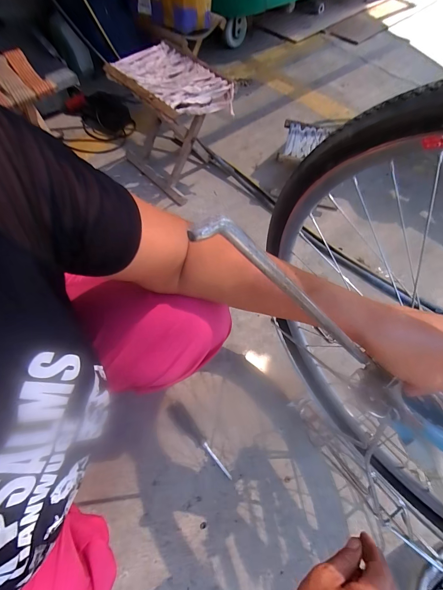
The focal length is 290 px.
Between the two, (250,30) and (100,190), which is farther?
(250,30)

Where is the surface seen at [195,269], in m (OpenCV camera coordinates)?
(-0.028, -0.028, 0.323)

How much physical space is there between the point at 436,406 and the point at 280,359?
1.455 ft

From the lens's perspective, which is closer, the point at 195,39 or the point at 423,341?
the point at 423,341

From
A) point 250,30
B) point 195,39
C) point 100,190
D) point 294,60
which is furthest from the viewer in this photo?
point 250,30

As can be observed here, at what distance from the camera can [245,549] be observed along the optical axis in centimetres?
56.7

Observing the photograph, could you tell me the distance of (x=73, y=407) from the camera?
0.805 feet

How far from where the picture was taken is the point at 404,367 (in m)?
0.245

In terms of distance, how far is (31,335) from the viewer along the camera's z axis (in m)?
0.198

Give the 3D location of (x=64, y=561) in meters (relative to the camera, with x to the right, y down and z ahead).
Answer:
(-0.176, 0.301, 0.321)

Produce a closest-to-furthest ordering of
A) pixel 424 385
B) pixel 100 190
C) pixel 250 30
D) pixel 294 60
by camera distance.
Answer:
1. pixel 100 190
2. pixel 424 385
3. pixel 294 60
4. pixel 250 30

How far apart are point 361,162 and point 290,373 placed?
539 mm

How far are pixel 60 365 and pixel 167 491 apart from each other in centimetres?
52.4

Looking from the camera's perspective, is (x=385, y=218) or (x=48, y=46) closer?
(x=385, y=218)

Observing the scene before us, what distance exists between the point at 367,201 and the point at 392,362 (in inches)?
40.95

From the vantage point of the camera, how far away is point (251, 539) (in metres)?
0.575

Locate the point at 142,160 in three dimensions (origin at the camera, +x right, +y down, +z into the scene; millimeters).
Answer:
(-276, -465, 1009)

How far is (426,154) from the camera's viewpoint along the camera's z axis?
108.0 centimetres

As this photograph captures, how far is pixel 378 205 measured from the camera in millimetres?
1103

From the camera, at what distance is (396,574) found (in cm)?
57.6

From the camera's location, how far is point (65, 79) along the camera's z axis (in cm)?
114.4

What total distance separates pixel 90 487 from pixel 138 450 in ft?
0.359

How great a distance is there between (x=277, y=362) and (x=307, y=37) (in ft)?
6.040
